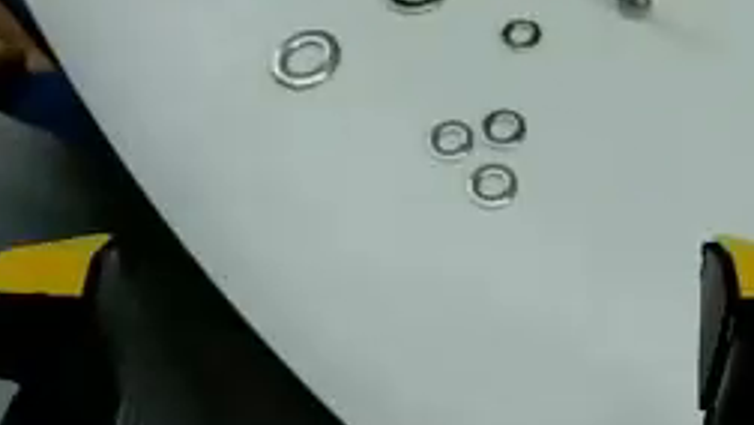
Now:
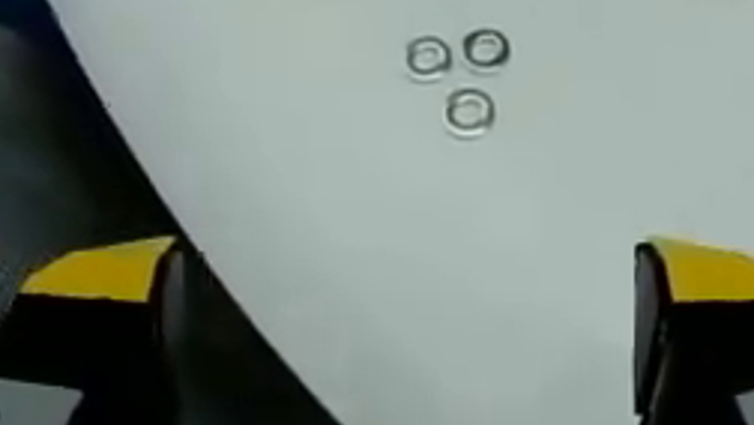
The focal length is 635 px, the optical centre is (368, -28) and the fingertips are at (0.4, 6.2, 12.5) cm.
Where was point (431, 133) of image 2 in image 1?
[459, 208]
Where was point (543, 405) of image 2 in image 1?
out of view
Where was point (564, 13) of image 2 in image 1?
[575, 90]
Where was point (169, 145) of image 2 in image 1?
[214, 233]
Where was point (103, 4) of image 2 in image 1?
[141, 103]
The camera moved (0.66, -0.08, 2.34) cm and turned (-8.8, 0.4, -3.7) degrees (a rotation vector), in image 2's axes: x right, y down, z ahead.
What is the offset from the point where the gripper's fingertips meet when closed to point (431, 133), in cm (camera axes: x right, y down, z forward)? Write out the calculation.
Same point in image 1: (459, 208)
Lens distortion: too large to triangulate
Depth ≈ 22.3 cm
Right of the camera = (x − centre x) × depth ÷ focal length = (431 − 368) × 22.3 ÷ 635 = 2.2 cm
Down from the camera = (y − centre y) × depth ÷ focal length = (133 − (-28)) × 22.3 ÷ 635 = 5.7 cm
Offset = (right, down, depth) − fingertips = (2.2, 5.7, 22.3) − (0.4, 6.2, 12.5) = (1.8, -0.5, 9.8) cm
Between the fingers? no
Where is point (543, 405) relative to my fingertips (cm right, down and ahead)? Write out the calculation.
Same point in image 1: out of view, so can't triangulate
Depth ≈ 15.3 cm
Right of the camera ≈ 5.2 cm
Down from the camera ≈ 13.0 cm
Offset = (right, down, depth) − fingertips = (5.2, 13.0, 15.3) − (0.4, 6.2, 12.5) = (4.8, 6.8, 2.8) cm
Between the fingers? no
